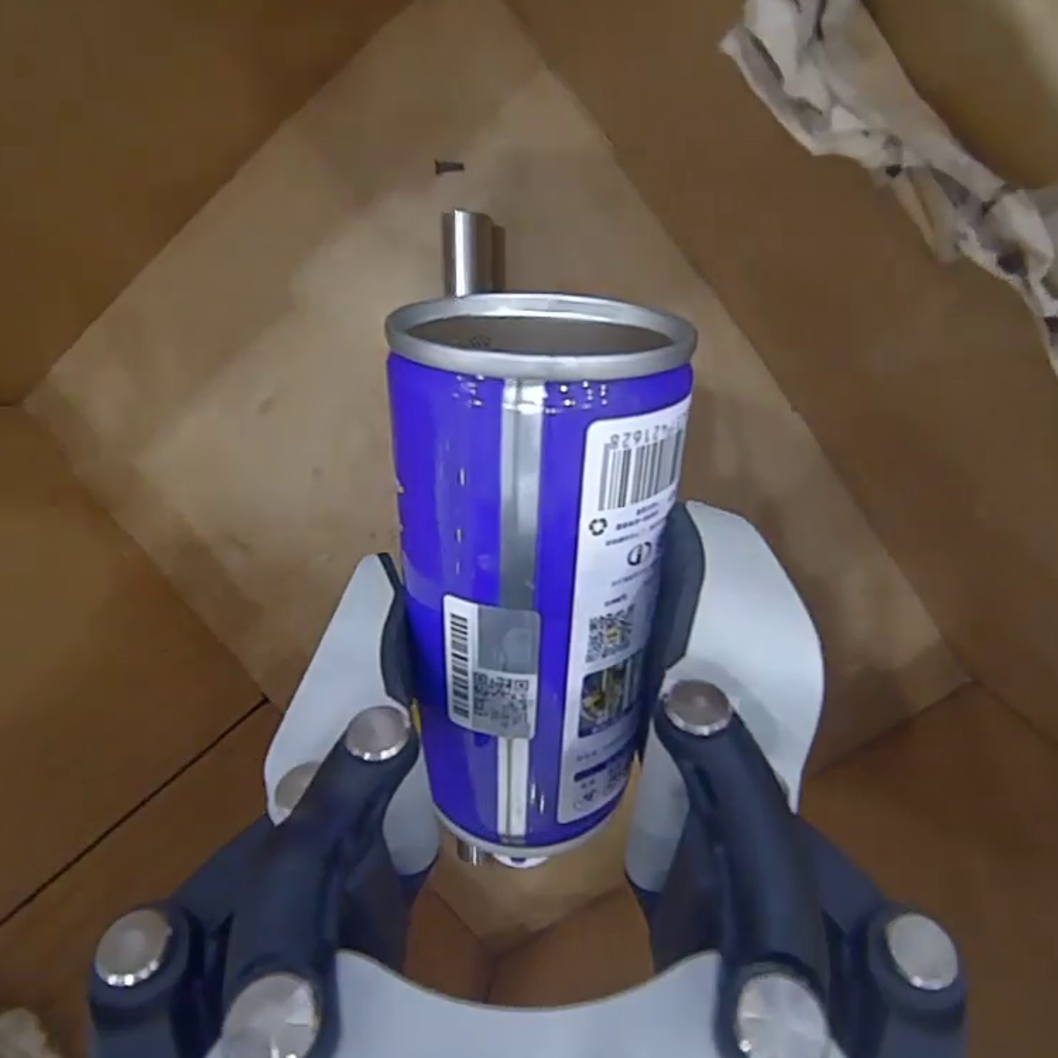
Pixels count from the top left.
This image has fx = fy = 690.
| the can end-to-end length | 8.9 centimeters |
| the can real width | 3.7 centimeters |
